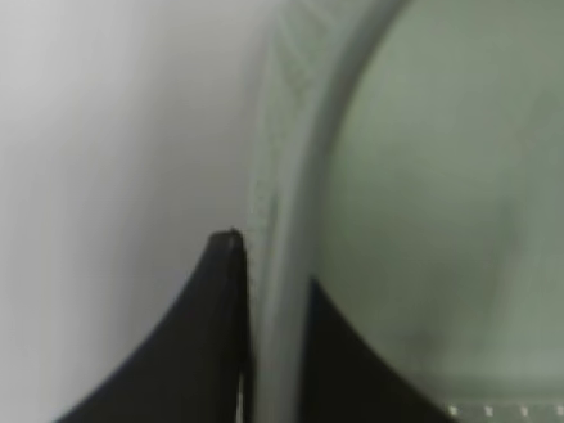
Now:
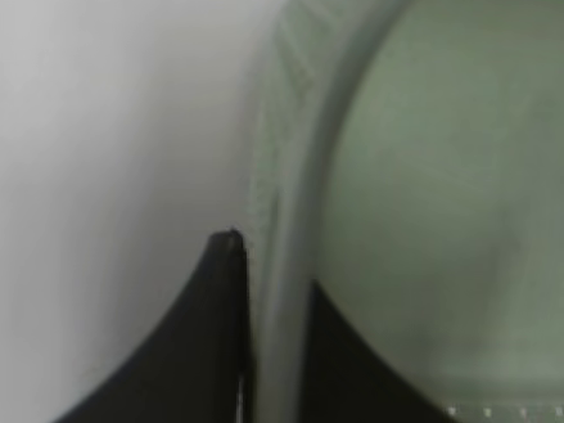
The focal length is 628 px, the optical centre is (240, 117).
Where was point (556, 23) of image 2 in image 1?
[549, 67]
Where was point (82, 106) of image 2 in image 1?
[64, 135]
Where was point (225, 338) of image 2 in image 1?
on the gripper
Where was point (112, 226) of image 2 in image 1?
[95, 255]
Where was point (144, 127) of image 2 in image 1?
[127, 156]
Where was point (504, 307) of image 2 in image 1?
[488, 349]
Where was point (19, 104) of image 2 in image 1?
[0, 134]
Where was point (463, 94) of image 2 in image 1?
[450, 139]
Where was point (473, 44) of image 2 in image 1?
[462, 88]
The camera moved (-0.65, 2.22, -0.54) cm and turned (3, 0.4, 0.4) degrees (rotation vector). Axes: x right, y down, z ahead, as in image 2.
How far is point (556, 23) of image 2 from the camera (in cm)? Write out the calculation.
Same point in image 1: (549, 67)
Lens distortion: small
Without the rotation = (549, 67) rotated by (-3, -0.4, -0.4) degrees = (542, 98)
Disparity in y = 98 - 23 = 75 px
Pixels from centre = 98 - 117 = -19 px
Depth = (focal length * move down - pixels from centre * move ahead) / disparity = (628 * 2.22 - (-19) * (-0.54)) / 75 = (1394.16 - 10.26) / 75 = 1383.9 / 75 = 18.5 cm
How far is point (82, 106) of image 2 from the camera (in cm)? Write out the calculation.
Same point in image 1: (64, 135)
Lens distortion: small
Without the rotation = (64, 135) rotated by (-3, -0.4, -0.4) degrees = (59, 169)
Disparity in y = 169 - 106 = 63 px
Pixels from centre = 169 - 117 = 52 px
Depth = (focal length * move down - pixels from centre * move ahead) / disparity = (628 * 2.22 - 52 * (-0.54)) / 63 = (1394.16 - (-28.08)) / 63 = 1422.24 / 63 = 22.6 cm
